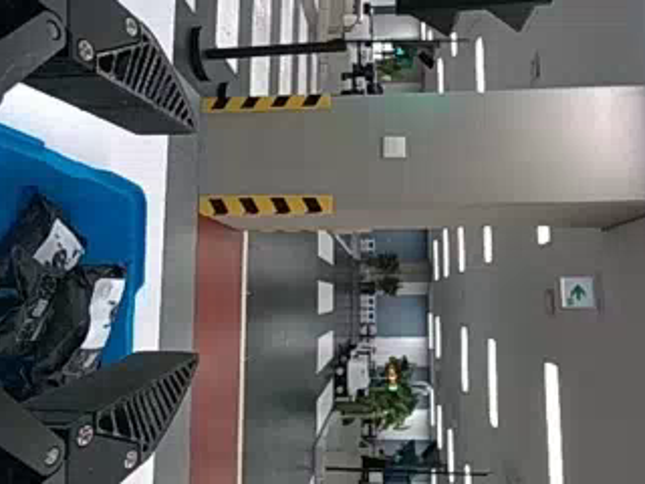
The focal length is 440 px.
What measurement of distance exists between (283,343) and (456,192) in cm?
301.8

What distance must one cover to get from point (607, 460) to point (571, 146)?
232.1 cm

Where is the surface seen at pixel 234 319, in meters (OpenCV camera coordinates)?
(-0.662, 0.591, 3.387)

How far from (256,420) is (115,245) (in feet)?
11.99

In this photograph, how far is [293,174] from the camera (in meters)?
2.58

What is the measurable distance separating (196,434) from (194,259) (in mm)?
1060

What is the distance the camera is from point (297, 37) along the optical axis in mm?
5622

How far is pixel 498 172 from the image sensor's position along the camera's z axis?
2.40 meters

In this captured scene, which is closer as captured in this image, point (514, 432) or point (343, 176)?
point (343, 176)

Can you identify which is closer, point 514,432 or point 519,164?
point 519,164

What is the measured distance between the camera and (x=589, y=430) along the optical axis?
3.30 meters

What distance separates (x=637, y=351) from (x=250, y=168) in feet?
8.79

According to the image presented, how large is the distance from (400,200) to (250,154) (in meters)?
0.93

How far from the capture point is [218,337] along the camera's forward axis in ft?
10.10

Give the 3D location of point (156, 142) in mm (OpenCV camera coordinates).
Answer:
(-262, -158, 708)

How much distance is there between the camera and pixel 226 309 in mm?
3235

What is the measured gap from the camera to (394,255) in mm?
11025

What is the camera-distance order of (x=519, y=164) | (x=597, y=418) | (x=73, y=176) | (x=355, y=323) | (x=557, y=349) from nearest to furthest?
(x=73, y=176), (x=519, y=164), (x=597, y=418), (x=557, y=349), (x=355, y=323)

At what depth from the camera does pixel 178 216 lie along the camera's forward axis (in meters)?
2.41

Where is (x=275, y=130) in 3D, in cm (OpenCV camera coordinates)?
(-28.0, -67.2, 264.3)

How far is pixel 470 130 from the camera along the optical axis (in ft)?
8.09

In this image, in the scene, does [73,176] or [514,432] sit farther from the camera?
[514,432]

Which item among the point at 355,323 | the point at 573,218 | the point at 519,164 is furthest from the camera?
the point at 355,323
